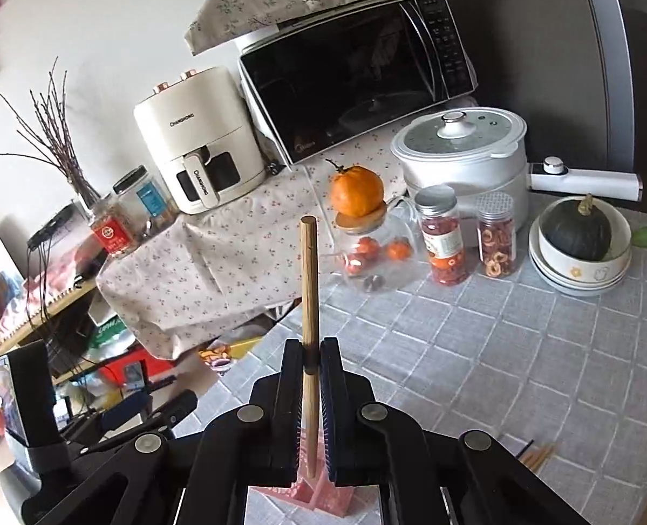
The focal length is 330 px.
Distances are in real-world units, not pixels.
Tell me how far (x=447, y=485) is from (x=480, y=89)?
1.003m

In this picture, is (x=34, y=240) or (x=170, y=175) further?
(x=34, y=240)

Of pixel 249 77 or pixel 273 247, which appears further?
pixel 273 247

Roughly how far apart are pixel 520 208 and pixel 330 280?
35.5cm

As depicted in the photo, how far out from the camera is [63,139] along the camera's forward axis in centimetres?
66.9

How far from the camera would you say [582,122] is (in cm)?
50.9

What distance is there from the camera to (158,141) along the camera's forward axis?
1.965 feet

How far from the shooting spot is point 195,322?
0.760m

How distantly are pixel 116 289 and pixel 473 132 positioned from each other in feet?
2.730

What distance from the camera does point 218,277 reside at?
74.8 cm

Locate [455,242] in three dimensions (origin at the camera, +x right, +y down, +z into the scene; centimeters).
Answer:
(18.2, -2.7, 43.5)

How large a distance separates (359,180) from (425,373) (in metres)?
0.274

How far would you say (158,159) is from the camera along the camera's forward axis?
2.087 ft

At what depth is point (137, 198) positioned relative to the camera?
0.659m

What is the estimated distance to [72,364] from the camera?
0.804 metres

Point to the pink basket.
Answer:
(330, 491)

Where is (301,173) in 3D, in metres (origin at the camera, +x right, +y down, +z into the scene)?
(-0.045, -0.187, 0.682)

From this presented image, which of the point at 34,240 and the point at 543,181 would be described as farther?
the point at 34,240

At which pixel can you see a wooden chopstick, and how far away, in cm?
(310, 284), 12.4 cm
